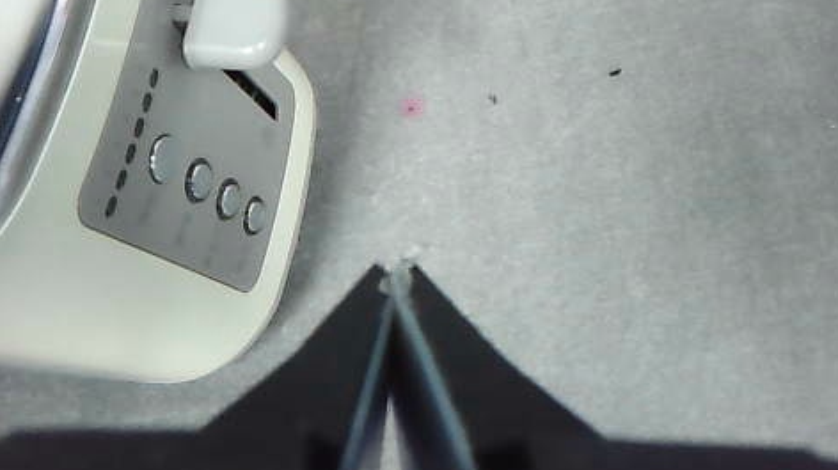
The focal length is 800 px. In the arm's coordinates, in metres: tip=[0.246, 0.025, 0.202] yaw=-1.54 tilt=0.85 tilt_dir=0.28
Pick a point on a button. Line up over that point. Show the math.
Button: at (235, 23)
Going straight down, the gripper lands at: (534, 407)
Error right in the image ≈ -0.066 m
Error up in the image ≈ 0.092 m
Image right, in the arm's axes = (cos(yaw), sin(yaw)) = (cos(-1.54), sin(-1.54)) = (0.031, -1.000)
Image up, in the arm's axes = (-sin(yaw), cos(yaw)) = (1.000, 0.031)
Move = error right × image right + error up × image up = -0.066 × (0.031, -1.000) + 0.092 × (1.000, 0.031) = (0.090, 0.069) m
Goal = tip + move = (0.246, 0.025) + (0.090, 0.069) = (0.336, 0.094) m
Distance to move = √(0.090² + 0.069²) = 0.113 m
Lined up before the move (within 0.02 m)? 0.113 ≥ 0.02, so no
